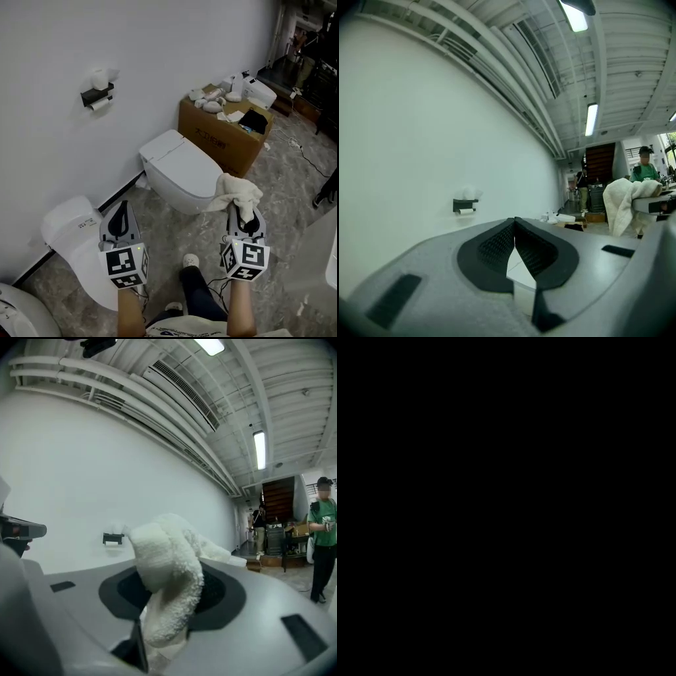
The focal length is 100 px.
<question>what depth is the cloth seen at 169,576 at
In cm, please. Answer in JSON.</question>
<answer>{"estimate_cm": 6.9}</answer>
<question>Given the surface at 224,458 and the surface at 161,558, return the one farther from the camera. Answer in JSON.</question>
<answer>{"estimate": "surface at 224,458"}</answer>
<question>In this photo, does the surface at 162,556 lie less than 10 centimeters from the point the shot was taken from? Answer in JSON.</question>
<answer>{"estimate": true}</answer>
<question>Is the surface at 243,482 nearer to the camera than the surface at 234,470, or the other way round? Answer in JSON.</question>
<answer>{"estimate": "surface at 234,470"}</answer>
<question>The surface at 158,557 — depth, in cm? Answer in JSON.</question>
<answer>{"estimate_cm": 7.2}</answer>
<question>please estimate depth for the surface at 236,536
In cm, please. Answer in JSON.</question>
<answer>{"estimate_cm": 376.1}</answer>
<question>How far from the surface at 236,536 is the cloth seen at 169,576, in cm? Answer in JSON.</question>
<answer>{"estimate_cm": 491.1}</answer>
